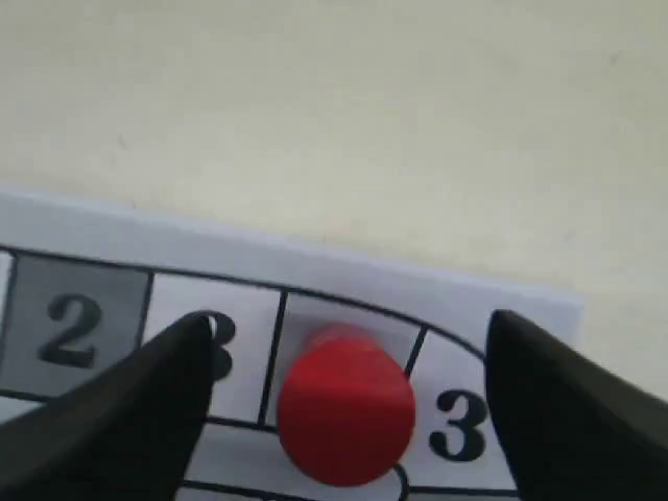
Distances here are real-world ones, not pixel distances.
**Question:** how far apart the spot at pixel (116, 167) and the spot at pixel (63, 211)
**Answer:** 23mm

**Question:** What depth does the camera see the spot at pixel (371, 21) at?
**Answer:** 181mm

**Question:** Based on this photo, what's the distance between the spot at pixel (364, 442) and the spot at pixel (460, 269)?
**Answer:** 76mm

**Question:** How far does the spot at pixel (569, 196) lie from the point of view of this shot?
**Answer:** 180mm

**Question:** How far is it from the spot at pixel (371, 21) over to the spot at pixel (569, 196)?
**Answer:** 92mm

**Question:** Can you tell how far the spot at pixel (206, 159) is from the camera?
**Answer:** 178mm

**Question:** Please report the distance between the lens and the spot at pixel (116, 167).
**Answer:** 177mm

**Question:** What distance separates the spot at pixel (364, 442) from the camera?
**Answer:** 122mm

